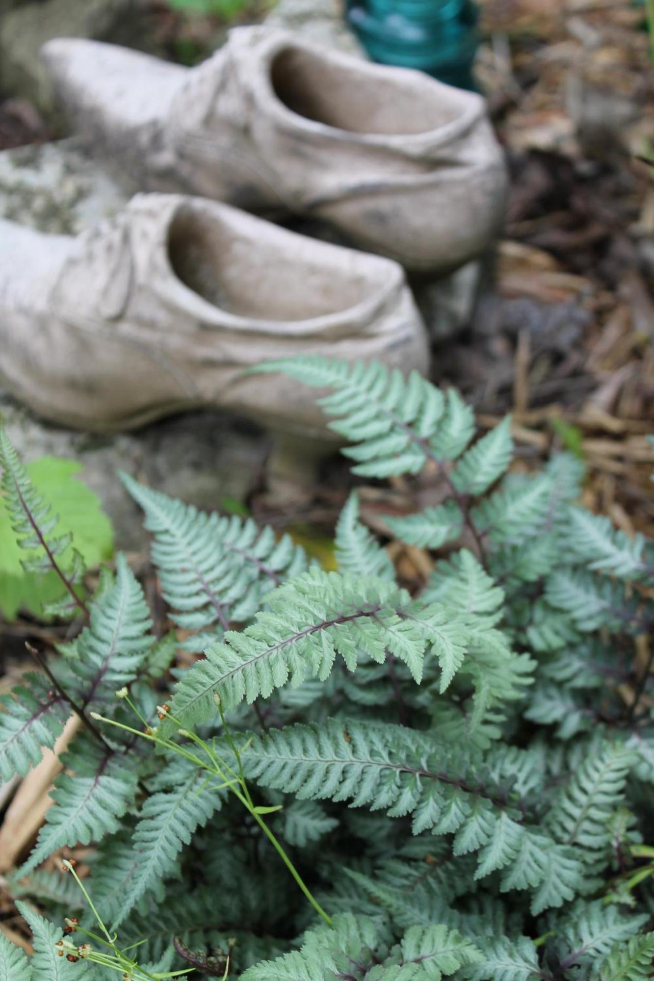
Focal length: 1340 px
From this vantage point, how far off is the fern frond seen at (404, 787) (m)? -> 0.443
Camera-to-thin green stalk seen at (239, 780) range (m)? -> 0.418
The thin green stalk seen at (239, 780) from the spot at pixel (595, 721), distance (m)? -> 0.169
Depth estimate for the concrete shoe sculpture seen at (299, 137), please. (Unit: m) -> 0.672
